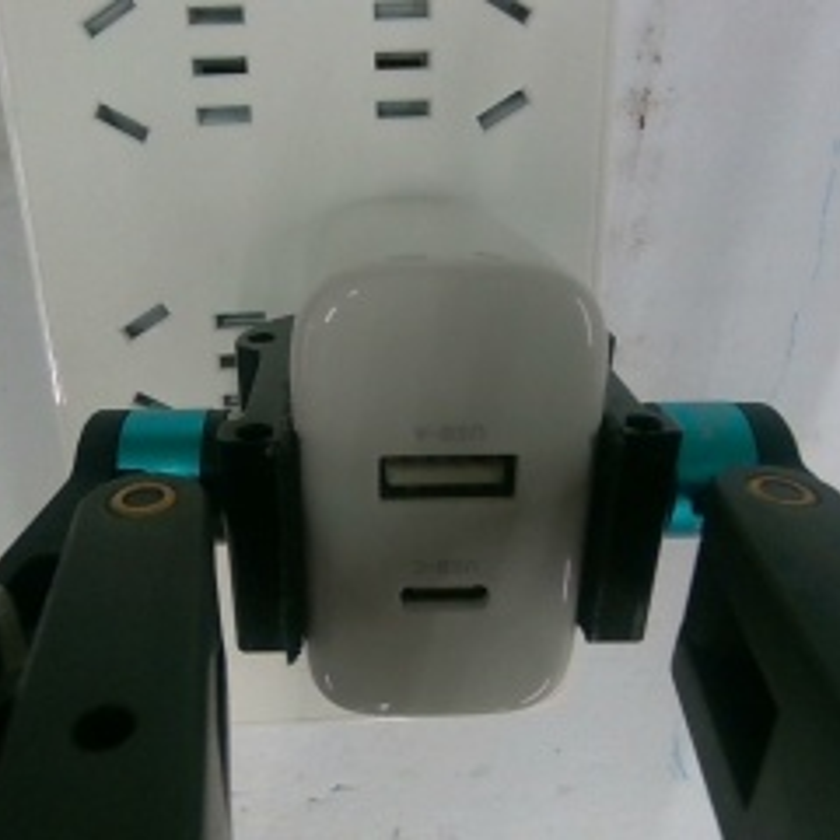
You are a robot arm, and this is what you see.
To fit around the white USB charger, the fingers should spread 0.03m.
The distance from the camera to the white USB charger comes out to 0.09m.
